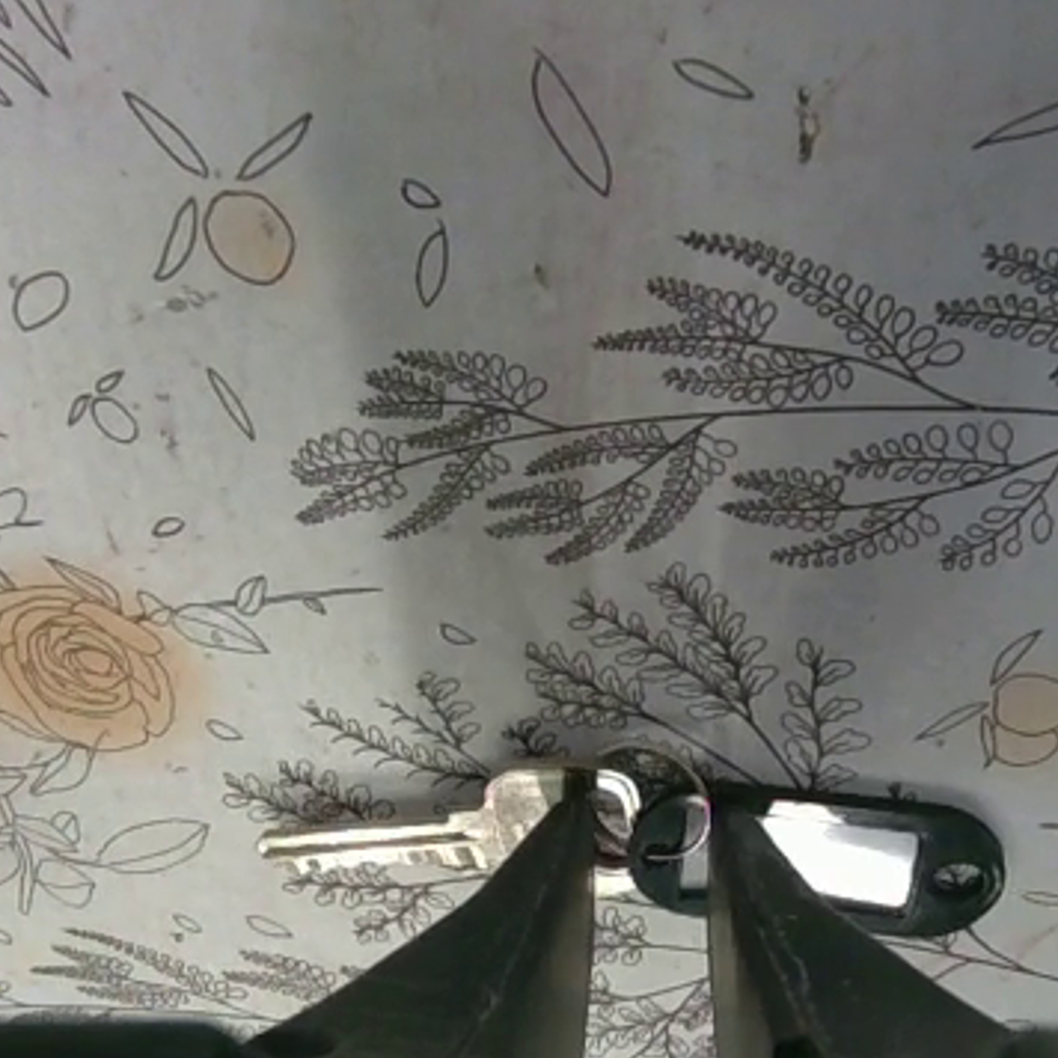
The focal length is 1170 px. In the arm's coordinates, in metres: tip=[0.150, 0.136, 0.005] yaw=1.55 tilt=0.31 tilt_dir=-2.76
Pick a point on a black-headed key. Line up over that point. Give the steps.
Black-headed key: at (869, 857)
Going straight down, the gripper lands at: (651, 831)
Gap right in the picture ≈ 0.028 m
Gap up in the picture ≈ -0.002 m
Picture right, in the arm's axes = (cos(yaw), sin(yaw)) = (cos(1.55), sin(1.55)) = (0.021, 1.000)
Picture up, in the arm's axes = (-sin(yaw), cos(yaw)) = (-1.000, 0.021)
Move = gap right × picture right + gap up × picture up = 0.028 × (0.021, 1.000) + (-0.002) × (-1.000, 0.021) = (0.003, 0.028) m
Goal = tip + move = (0.150, 0.136) + (0.003, 0.028) = (0.153, 0.164) m
Distance to move = √(0.003² + 0.028²) = 0.028 m
Already lined up (within 0.02 m)? 0.028 ≥ 0.02, so no
